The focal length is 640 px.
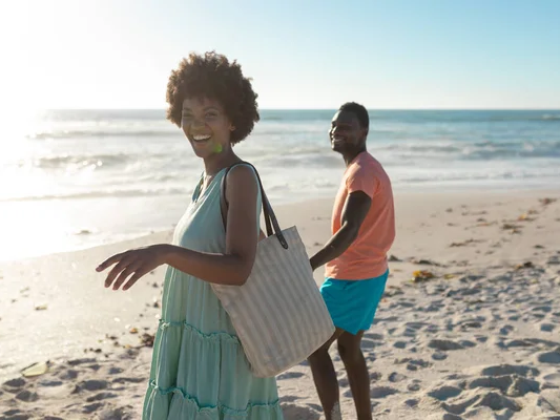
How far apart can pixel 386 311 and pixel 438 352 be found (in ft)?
3.76

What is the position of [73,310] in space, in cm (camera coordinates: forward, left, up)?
(614, 198, -96)

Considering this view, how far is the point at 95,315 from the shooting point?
237 inches

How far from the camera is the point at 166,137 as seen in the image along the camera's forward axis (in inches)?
1412

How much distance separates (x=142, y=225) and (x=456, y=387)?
728cm

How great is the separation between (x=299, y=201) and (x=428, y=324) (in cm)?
794

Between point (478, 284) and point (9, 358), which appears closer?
point (9, 358)

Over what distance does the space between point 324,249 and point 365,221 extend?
17.5 inches

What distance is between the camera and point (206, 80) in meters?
2.03

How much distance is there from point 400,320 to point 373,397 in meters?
1.62

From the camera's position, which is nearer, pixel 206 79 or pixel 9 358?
pixel 206 79

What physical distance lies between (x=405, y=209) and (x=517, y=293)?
17.8ft

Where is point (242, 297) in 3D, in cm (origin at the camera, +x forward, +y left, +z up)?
(189, 11, -26)

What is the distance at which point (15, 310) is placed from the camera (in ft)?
19.9

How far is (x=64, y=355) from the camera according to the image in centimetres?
502

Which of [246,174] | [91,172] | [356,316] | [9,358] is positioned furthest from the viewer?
[91,172]

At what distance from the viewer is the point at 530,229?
950 cm

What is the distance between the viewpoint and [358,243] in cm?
331

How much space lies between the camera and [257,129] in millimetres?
47544

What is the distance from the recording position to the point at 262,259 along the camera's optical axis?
192 centimetres

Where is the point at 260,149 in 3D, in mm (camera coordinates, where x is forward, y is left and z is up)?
(28665, 894, 2711)

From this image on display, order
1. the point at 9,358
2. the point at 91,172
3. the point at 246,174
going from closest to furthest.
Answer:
1. the point at 246,174
2. the point at 9,358
3. the point at 91,172

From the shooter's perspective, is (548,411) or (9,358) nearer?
(548,411)
